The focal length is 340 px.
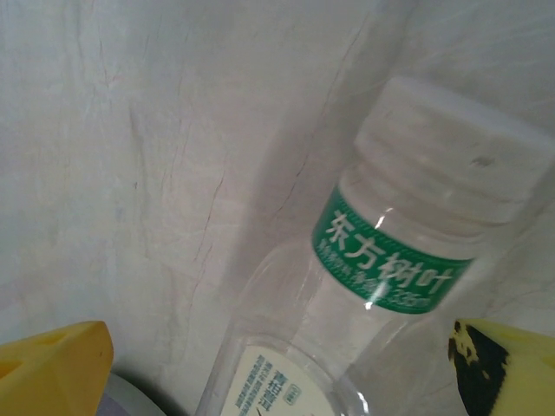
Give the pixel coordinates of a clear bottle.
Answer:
(382, 286)

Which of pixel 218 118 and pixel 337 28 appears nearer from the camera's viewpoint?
pixel 337 28

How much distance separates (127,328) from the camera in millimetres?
275

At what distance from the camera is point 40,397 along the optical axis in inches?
2.64

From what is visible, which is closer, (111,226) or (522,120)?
(522,120)

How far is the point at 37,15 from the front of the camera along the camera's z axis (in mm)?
207

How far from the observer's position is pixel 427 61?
102mm

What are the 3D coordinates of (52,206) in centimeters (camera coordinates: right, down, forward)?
(-18.4, -0.2, 28.1)

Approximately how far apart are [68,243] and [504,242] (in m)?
0.31

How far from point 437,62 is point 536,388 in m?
0.09

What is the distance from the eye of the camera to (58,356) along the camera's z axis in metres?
0.07

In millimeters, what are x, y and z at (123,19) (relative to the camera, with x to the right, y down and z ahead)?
(-74, -94, 168)

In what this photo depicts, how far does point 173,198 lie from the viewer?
190 millimetres

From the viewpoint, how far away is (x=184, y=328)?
0.23 meters

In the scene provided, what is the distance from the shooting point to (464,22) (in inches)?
3.72

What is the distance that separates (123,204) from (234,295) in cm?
9.7

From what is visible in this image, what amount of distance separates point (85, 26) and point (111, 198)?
102 mm

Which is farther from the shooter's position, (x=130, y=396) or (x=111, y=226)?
(x=130, y=396)
